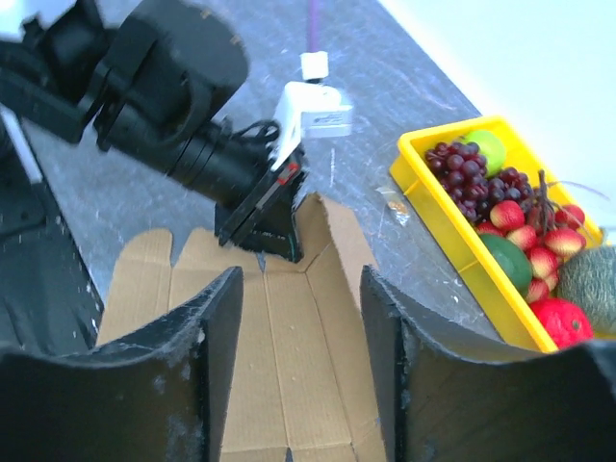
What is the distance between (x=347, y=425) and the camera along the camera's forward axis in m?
0.348

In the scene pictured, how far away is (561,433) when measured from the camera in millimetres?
41

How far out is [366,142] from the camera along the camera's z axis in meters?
0.555

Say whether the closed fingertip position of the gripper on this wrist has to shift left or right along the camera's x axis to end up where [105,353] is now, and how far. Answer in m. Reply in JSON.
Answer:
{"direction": "left", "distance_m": 0.036}

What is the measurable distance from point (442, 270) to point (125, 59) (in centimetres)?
41.3

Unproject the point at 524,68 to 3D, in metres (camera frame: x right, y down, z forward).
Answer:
(0.383, -0.286, 0.655)

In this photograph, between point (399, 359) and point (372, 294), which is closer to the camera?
point (399, 359)

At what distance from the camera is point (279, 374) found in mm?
350

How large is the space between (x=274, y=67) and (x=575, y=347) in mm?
597

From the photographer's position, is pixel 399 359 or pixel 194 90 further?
pixel 194 90

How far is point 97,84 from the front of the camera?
0.752 ft

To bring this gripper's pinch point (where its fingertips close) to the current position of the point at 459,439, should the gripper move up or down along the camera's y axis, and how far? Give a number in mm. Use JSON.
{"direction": "down", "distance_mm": 18}

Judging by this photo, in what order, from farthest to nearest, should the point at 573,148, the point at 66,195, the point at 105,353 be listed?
1. the point at 573,148
2. the point at 66,195
3. the point at 105,353

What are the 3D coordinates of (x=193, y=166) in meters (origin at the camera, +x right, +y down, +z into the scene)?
(-0.083, -0.048, 0.278)

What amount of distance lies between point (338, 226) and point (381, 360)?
0.231 m

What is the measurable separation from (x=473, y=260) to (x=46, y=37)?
448 millimetres

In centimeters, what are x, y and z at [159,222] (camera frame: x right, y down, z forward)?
(-15.0, -0.9, 38.3)

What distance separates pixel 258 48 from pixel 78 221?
38.2 cm

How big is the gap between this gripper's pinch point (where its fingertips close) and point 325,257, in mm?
229

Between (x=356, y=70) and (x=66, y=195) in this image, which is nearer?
(x=66, y=195)

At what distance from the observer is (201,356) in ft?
0.298

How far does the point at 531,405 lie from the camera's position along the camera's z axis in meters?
0.046

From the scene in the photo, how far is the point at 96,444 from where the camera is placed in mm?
52

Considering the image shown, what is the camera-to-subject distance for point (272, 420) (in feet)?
1.077

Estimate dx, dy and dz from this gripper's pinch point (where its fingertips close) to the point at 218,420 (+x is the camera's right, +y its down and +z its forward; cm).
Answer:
(-2.3, 3.7, -4.0)

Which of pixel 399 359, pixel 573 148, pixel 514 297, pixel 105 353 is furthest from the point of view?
pixel 573 148

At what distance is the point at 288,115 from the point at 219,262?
175mm
